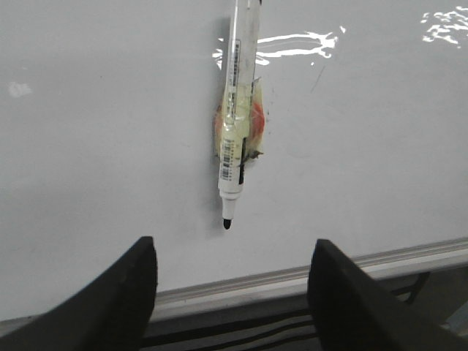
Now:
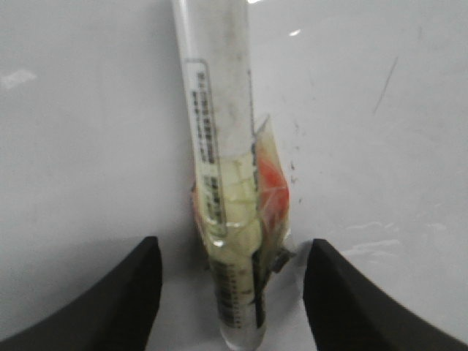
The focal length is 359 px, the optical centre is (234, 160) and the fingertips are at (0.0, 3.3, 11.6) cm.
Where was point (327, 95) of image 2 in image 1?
[290, 77]
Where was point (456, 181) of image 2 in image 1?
[351, 137]
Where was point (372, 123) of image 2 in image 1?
[310, 97]
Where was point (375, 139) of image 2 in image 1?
[311, 106]
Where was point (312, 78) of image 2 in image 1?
[283, 66]
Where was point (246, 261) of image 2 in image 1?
[240, 140]
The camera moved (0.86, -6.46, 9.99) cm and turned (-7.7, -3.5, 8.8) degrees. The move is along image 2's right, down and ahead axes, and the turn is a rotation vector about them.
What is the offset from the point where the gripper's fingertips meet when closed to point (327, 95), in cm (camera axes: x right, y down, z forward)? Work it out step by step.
Match in image 1: (290, 77)
Lens distortion: small
With the camera's turn undone = (290, 77) rotated by (7.7, 3.5, -8.8) degrees = (298, 13)
Parallax in y = 13 − 95 = -82 px
Pixels from centre = 13 − 160 = -147 px
Depth = (focal length × move down − pixels from centre × move ahead) / parallax = (359 × (-6.46) − (-147) × 9.99) / (-82) = (-2319.14 − (-1468.53)) / (-82) = -850.61 / (-82) = 10.4 cm
Right of the camera = (x − centre x) × depth / focal length = (327 − 234) × 10.4 / 359 = 2.7 cm
Down from the camera = (y − centre y) × depth / focal length = (95 − 160) × 10.4 / 359 = -1.9 cm
From the fingertips = (right, down, depth) − fingertips = (2.7, -1.9, 10.4) − (0.0, 3.3, 11.6) = (2.7, -5.2, -1.2) cm
Between the fingers? no
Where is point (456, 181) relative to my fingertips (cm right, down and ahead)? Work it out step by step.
Match in image 1: (351, 137)
Lens distortion: small
With the camera's turn undone = (351, 137) rotated by (7.7, 3.5, -8.8) degrees = (370, 67)
Parallax in y = 67 − 181 = -114 px
Pixels from centre = 67 − 160 = -93 px
Depth = (focal length × move down − pixels from centre × move ahead) / parallax = (359 × (-6.46) − (-93) × 9.99) / (-114) = (-2319.14 − (-929.07)) / (-114) = -1390.07 / (-114) = 12.2 cm
Right of the camera = (x − centre x) × depth / focal length = (456 − 234) × 12.2 / 359 = 7.5 cm
Down from the camera = (y − centre y) × depth / focal length = (181 − 160) × 12.2 / 359 = 0.7 cm
From the fingertips = (right, down, depth) − fingertips = (7.5, 0.7, 12.2) − (0.0, 3.3, 11.6) = (7.5, -2.6, 0.6) cm
Between the fingers? no
